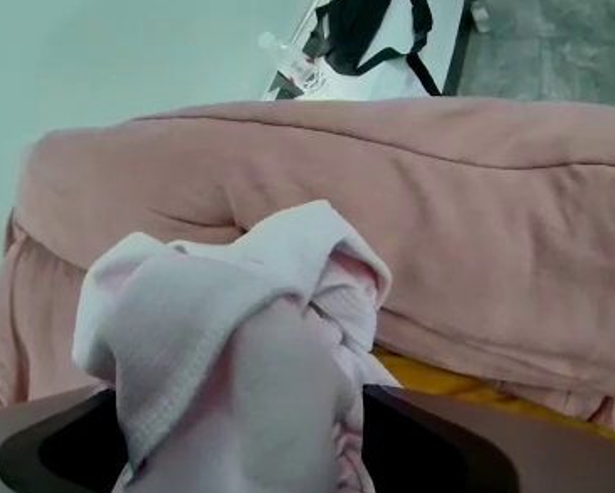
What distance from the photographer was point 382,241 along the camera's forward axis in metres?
0.14

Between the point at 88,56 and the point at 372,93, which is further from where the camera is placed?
the point at 372,93

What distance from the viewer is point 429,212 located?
12.6cm

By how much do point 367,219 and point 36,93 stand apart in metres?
0.59

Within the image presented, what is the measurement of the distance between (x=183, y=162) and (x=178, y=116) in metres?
0.04

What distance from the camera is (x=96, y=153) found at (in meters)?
0.17

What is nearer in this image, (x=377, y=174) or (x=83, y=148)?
(x=377, y=174)

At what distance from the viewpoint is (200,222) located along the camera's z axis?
17.6cm

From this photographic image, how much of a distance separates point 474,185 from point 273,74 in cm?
64.0

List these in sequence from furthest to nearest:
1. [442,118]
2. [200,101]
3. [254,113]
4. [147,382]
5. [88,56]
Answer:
1. [200,101]
2. [88,56]
3. [254,113]
4. [442,118]
5. [147,382]

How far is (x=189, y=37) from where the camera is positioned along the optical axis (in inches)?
16.58

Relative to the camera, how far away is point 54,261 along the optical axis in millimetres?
209

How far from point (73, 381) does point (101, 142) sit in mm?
260

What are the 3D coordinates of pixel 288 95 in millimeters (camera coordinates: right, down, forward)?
(-40, -432, 671)

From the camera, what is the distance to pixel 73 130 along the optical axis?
0.578 ft

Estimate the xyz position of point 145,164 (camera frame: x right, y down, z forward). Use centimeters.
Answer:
(-12.1, -6.6, 16.4)

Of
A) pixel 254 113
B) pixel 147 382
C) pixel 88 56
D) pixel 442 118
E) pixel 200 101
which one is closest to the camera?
pixel 147 382

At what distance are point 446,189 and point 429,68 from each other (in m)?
0.70

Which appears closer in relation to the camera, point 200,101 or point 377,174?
point 377,174

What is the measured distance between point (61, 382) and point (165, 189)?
256 mm

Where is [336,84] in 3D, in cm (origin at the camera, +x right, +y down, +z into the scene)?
(8.5, -38.9, 57.4)

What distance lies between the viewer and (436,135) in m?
0.13

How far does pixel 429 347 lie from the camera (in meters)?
0.16
